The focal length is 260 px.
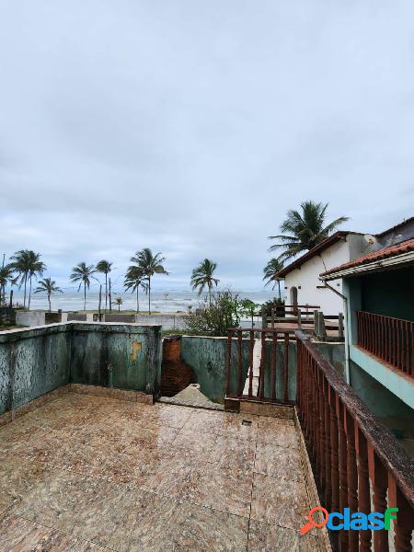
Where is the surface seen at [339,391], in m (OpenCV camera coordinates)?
(0.76, 0.66, 1.47)

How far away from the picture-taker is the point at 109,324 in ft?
14.3

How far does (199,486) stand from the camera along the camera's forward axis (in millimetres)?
2297

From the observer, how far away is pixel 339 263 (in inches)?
447

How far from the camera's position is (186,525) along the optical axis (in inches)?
75.2

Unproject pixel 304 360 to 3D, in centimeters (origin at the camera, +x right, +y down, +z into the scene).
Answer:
(111, 95, 291)

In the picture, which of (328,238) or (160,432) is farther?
(328,238)

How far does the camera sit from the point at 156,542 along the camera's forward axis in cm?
178

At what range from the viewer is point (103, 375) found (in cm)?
429

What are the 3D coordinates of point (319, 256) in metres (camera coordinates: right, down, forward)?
(5.99, -1.05, 13.67)

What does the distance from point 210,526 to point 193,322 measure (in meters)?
14.1

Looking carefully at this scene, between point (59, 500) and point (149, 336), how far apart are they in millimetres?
2200

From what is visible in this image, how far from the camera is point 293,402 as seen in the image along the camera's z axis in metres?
3.64

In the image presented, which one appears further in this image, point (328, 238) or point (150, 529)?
point (328, 238)

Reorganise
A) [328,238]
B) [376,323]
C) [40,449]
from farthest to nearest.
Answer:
[328,238]
[376,323]
[40,449]

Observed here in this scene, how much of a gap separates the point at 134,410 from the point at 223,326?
35.6 feet

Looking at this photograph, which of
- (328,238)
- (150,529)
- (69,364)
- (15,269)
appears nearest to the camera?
(150,529)

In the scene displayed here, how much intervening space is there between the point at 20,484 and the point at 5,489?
0.36ft

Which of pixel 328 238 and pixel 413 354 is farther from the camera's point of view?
pixel 328 238

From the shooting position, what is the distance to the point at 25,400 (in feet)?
11.8

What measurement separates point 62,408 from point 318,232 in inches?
848

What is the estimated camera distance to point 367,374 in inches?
309

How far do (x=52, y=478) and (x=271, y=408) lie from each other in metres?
2.67
